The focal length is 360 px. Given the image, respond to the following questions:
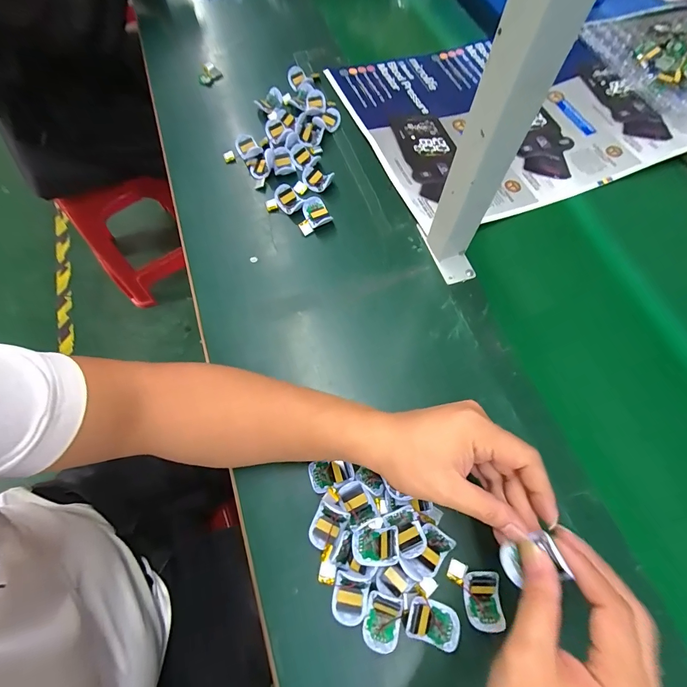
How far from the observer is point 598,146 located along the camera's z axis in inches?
21.35

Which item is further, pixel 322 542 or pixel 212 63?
pixel 212 63

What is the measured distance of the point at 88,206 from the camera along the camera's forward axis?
945mm

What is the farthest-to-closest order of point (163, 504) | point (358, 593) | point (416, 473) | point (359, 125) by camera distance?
1. point (359, 125)
2. point (163, 504)
3. point (358, 593)
4. point (416, 473)

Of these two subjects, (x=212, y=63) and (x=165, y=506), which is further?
(x=212, y=63)

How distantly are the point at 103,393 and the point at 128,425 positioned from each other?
0.035m

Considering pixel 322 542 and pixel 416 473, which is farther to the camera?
pixel 322 542

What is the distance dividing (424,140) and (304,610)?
0.616 meters

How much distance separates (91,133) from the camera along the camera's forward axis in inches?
30.79

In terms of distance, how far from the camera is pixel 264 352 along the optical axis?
45.3 centimetres

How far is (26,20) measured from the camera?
54.2cm

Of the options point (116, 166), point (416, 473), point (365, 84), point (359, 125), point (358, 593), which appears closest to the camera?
point (416, 473)

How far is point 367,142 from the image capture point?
0.533 meters

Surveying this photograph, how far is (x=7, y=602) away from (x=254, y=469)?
7.44 inches

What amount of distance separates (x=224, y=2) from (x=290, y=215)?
0.534m

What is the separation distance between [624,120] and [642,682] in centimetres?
69.6

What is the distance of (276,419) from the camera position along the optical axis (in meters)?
0.305

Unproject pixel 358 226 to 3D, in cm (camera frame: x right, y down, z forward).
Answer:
(2.0, -15.8, 48.3)

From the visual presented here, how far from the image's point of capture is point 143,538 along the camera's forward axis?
16.31 inches

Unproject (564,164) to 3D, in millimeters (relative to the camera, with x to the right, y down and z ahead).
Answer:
(328, -266, 531)

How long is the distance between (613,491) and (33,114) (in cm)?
125.8

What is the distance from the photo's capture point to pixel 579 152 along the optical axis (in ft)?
1.772

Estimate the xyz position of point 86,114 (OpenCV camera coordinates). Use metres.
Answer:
(-0.526, -0.467, 0.733)
